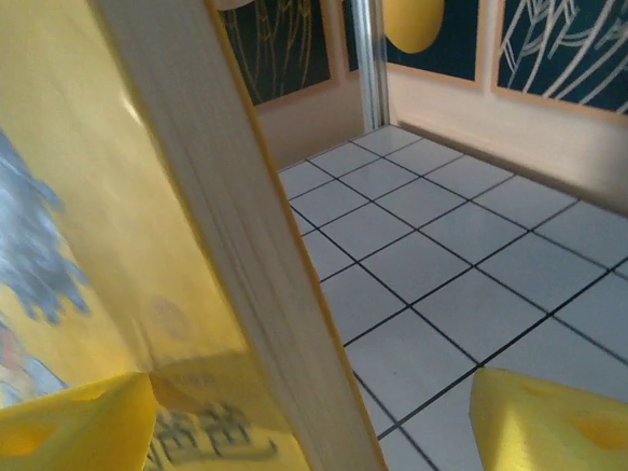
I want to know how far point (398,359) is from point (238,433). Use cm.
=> Approximately 36.0cm.
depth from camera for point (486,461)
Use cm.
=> Approximately 8.8cm.
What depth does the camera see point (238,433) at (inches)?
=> Approximately 3.5in.
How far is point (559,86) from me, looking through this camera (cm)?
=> Approximately 56.7cm.
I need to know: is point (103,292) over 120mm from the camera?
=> Nope.
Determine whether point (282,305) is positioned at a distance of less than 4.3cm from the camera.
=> Nope.
